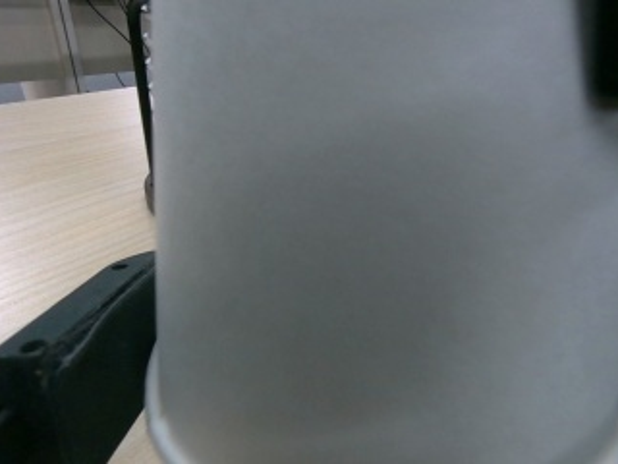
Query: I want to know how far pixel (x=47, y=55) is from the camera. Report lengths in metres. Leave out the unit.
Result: 1.479
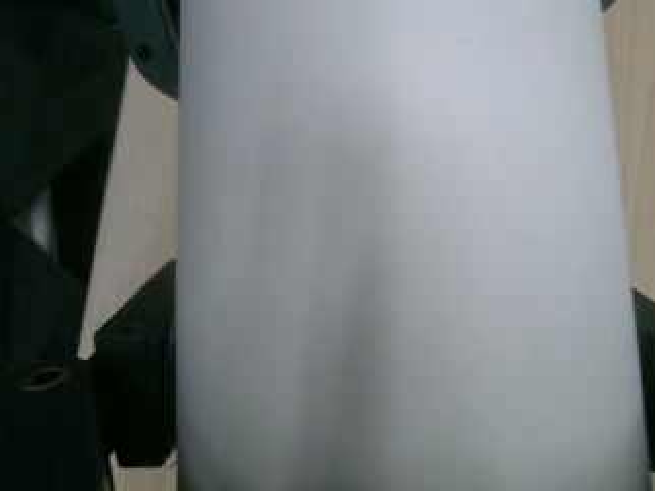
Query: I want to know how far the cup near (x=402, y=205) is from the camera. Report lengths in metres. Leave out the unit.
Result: 0.055
